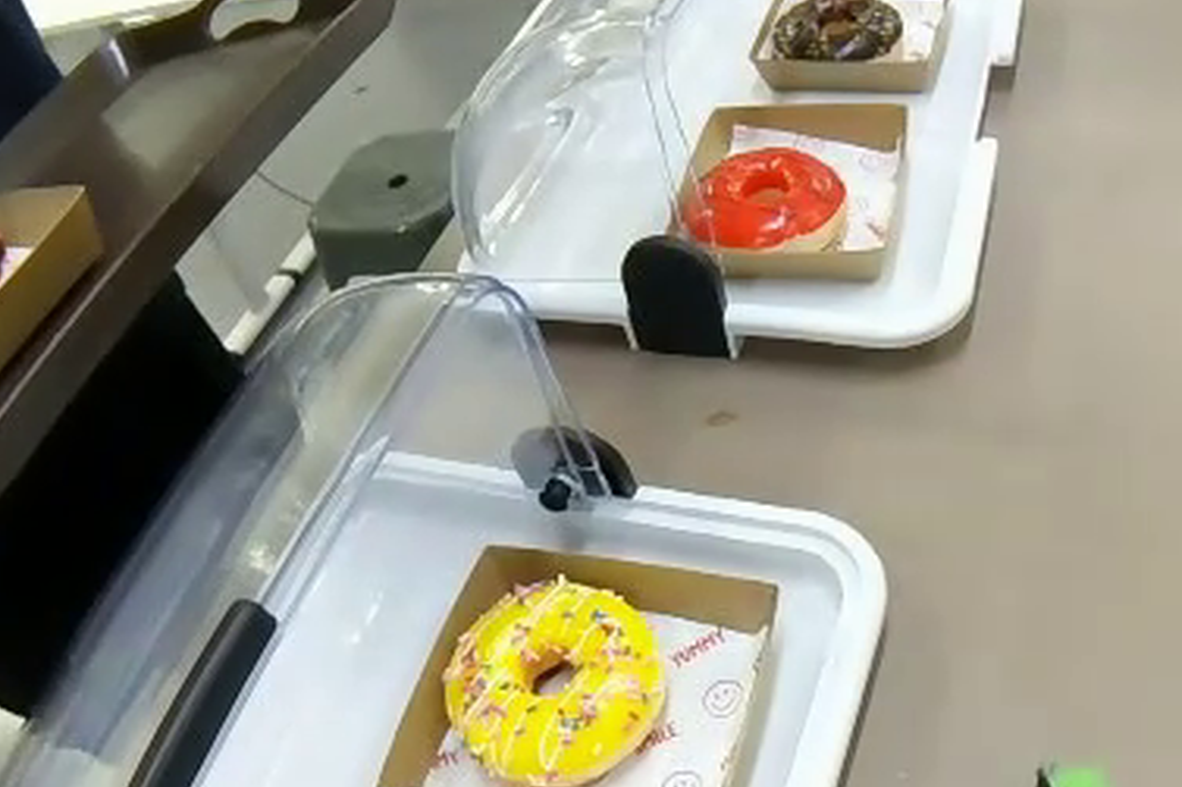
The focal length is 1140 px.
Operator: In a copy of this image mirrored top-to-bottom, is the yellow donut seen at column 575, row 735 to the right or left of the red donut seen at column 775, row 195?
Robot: left
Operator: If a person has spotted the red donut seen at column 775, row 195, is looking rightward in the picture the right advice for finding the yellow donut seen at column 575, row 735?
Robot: no
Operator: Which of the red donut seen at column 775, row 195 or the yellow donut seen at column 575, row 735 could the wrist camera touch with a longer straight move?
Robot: the red donut
